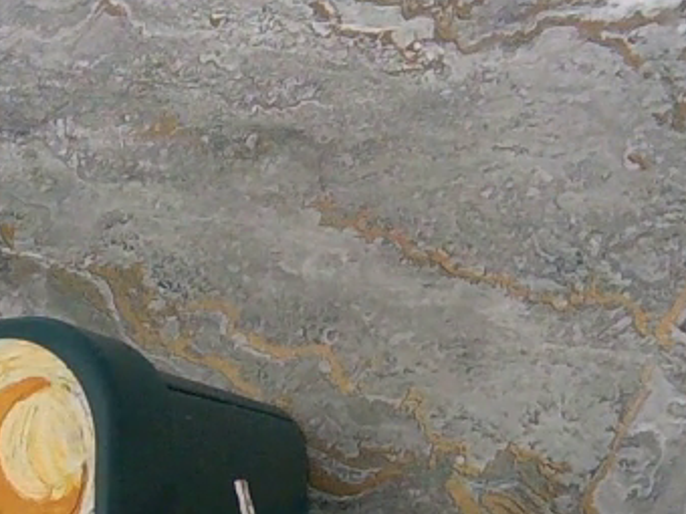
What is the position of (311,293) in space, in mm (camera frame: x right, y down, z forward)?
(-7, 8, 167)

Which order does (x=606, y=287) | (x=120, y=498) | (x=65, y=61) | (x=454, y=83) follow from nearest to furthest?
(x=120, y=498), (x=606, y=287), (x=454, y=83), (x=65, y=61)

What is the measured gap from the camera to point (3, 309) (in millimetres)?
189

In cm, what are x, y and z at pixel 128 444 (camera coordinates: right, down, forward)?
(-2.5, 2.2, 8.8)

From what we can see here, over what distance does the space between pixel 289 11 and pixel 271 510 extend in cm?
11.6

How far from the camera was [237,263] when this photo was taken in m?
0.174

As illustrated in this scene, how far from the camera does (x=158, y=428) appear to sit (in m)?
0.095

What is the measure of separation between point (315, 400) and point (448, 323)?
31mm

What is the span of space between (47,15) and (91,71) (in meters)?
0.025

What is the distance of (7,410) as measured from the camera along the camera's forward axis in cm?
9.0

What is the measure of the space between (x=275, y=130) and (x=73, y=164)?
2.11 inches

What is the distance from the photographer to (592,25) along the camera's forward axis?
0.167 meters

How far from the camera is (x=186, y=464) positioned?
0.101 m

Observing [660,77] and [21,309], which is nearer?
[660,77]

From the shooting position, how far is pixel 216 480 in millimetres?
109

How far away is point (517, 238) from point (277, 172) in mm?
54

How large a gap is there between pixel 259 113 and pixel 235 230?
2.8cm

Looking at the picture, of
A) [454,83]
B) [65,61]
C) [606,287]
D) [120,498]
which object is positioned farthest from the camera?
[65,61]

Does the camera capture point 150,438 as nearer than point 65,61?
Yes

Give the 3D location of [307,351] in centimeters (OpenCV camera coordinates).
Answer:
(-0.8, 2.0, 16.4)

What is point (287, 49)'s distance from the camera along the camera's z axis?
0.186m

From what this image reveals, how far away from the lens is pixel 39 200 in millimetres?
195

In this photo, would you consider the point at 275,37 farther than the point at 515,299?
Yes
